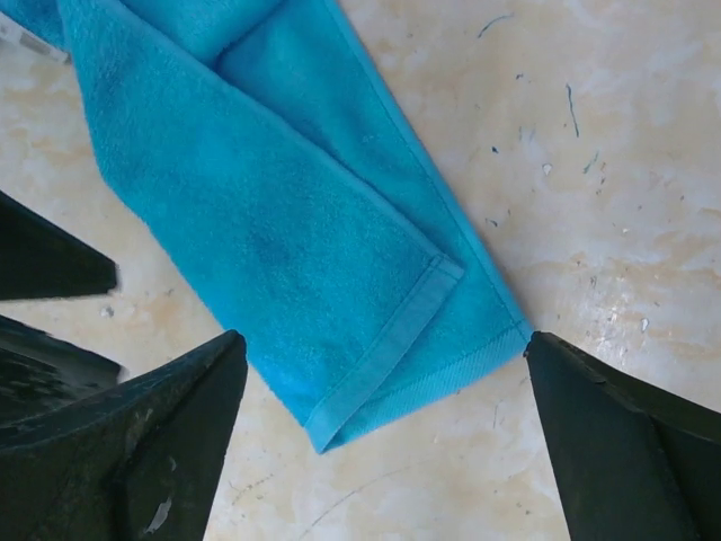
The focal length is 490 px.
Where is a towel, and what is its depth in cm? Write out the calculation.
Position in the image: (261, 157)
Opposite edges: (157, 240), (389, 94)
Span in pixels = √((389 − 157)² + (240 − 94)²) = 274 px
Physical span ≈ 14.2 cm
Depth = focal length × physical span ÷ span in pixels = 490 × 14.2 ÷ 274 = 25.4 cm
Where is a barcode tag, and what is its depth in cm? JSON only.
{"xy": [36, 45], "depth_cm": 27.4}
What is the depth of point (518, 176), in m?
0.230
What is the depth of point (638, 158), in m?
0.219
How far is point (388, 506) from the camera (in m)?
0.254
